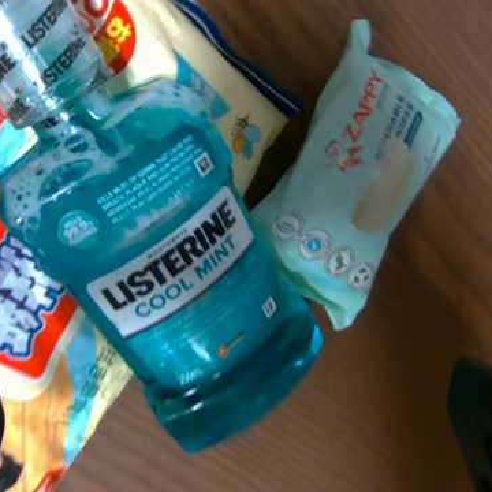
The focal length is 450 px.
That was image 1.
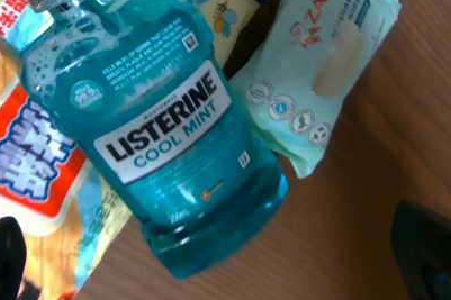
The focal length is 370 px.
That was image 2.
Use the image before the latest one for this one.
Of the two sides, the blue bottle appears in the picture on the left.
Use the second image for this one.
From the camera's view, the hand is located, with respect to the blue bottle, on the right.
